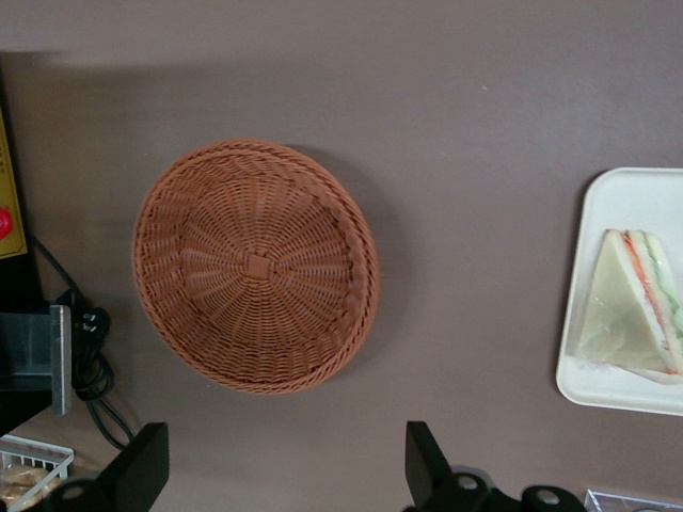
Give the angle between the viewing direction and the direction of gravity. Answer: 17 degrees
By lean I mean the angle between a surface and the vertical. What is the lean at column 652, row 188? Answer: 89 degrees
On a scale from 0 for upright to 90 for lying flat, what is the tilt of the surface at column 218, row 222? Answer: 85 degrees
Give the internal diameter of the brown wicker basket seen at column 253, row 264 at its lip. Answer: 27 cm
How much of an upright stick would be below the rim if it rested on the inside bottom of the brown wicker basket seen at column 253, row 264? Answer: 5 cm
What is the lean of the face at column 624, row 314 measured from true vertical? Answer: 86 degrees
